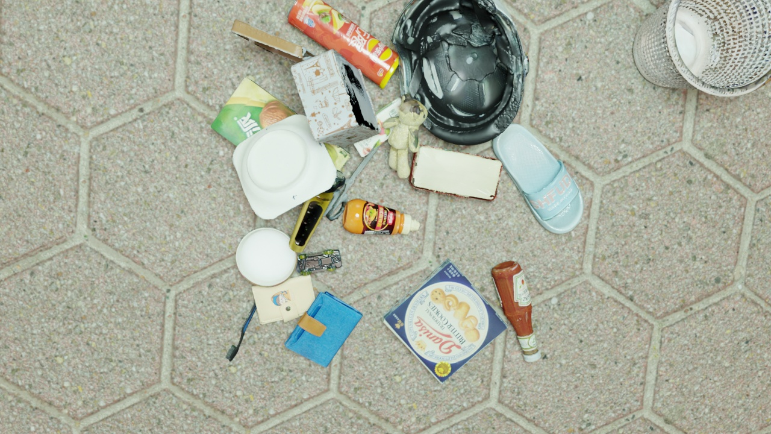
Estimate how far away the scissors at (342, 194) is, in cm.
103.8
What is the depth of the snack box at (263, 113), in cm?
103.1
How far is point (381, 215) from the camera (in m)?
1.03
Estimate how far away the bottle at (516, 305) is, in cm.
110.7
